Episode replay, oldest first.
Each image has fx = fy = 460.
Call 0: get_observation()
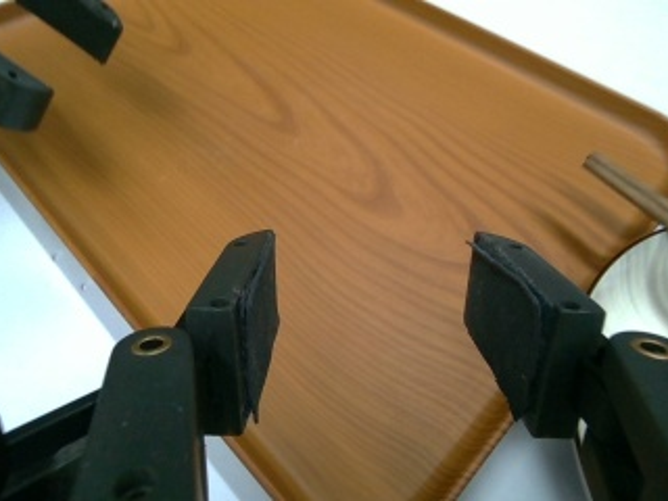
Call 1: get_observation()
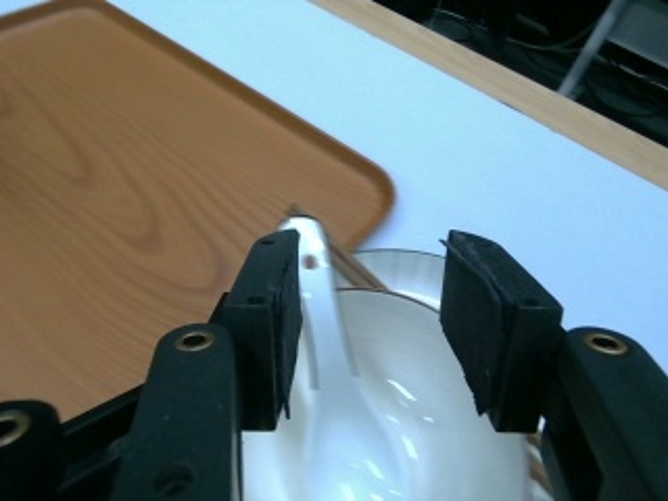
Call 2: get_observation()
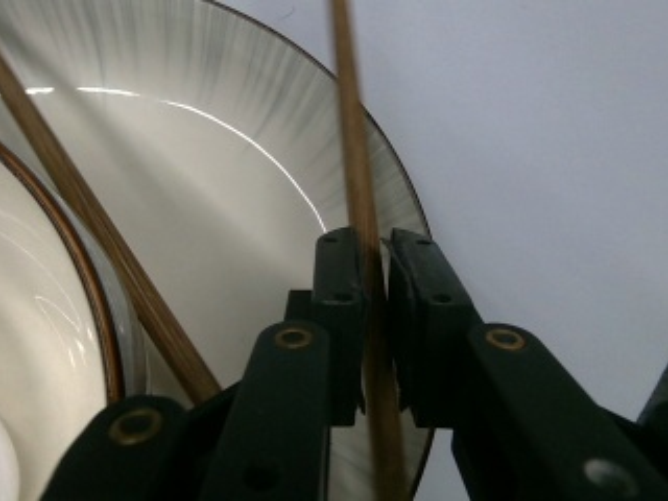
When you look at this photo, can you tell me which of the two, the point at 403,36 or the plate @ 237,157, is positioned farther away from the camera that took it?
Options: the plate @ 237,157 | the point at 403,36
the point at 403,36
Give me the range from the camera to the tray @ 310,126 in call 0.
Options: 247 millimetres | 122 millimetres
247 millimetres
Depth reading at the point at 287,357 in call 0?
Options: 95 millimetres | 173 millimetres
173 millimetres
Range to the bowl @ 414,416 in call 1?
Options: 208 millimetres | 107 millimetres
208 millimetres
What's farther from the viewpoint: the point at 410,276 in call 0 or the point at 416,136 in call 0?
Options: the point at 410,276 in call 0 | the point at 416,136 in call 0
the point at 416,136 in call 0
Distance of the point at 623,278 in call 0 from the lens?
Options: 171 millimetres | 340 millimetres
171 millimetres
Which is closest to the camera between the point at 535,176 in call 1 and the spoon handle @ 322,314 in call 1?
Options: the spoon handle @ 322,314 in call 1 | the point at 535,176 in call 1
the spoon handle @ 322,314 in call 1
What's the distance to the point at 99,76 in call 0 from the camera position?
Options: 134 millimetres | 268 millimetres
268 millimetres
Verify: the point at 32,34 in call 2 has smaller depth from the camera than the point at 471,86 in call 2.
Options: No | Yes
Yes
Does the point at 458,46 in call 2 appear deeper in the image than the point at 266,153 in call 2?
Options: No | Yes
Yes
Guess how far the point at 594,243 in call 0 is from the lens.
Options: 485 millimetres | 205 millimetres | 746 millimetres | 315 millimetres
205 millimetres
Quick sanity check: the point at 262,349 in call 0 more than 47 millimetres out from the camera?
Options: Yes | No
Yes
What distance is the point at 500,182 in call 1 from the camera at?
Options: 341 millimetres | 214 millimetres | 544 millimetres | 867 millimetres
341 millimetres
